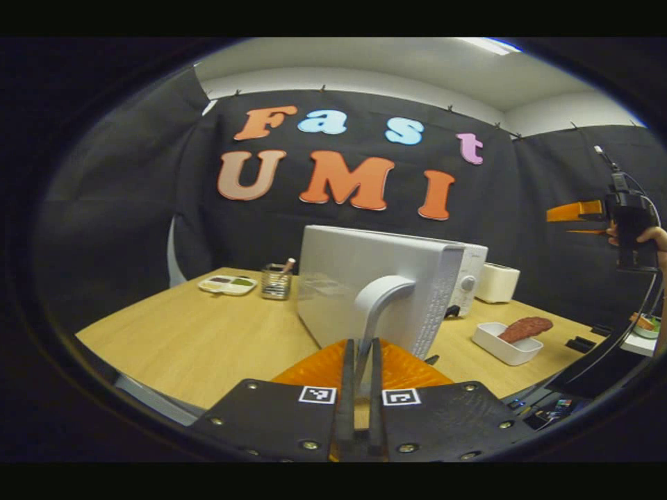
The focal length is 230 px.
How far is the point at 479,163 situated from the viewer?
1.003m

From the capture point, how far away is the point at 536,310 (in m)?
0.527

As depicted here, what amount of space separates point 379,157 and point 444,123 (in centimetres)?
53.7

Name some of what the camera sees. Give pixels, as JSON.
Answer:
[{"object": "microwave door", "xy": [374, 285]}]

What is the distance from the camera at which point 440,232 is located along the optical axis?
99.9 centimetres

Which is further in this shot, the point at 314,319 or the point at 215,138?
the point at 215,138

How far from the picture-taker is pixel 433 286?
0.133 metres

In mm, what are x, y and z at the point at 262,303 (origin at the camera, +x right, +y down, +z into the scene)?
(-198, 163, 573)

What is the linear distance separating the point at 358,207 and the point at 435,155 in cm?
54.5

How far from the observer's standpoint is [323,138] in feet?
3.152

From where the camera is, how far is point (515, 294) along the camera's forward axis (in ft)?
2.575

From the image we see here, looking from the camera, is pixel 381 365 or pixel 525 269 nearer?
pixel 381 365

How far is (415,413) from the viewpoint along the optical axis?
53 mm

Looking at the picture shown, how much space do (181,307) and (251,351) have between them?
0.250 m

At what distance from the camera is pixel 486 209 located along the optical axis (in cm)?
100.1

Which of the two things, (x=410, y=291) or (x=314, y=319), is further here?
(x=314, y=319)

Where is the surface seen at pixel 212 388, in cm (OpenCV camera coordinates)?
(-17.4, 20.9, 21.3)

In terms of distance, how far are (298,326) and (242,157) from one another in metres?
0.931
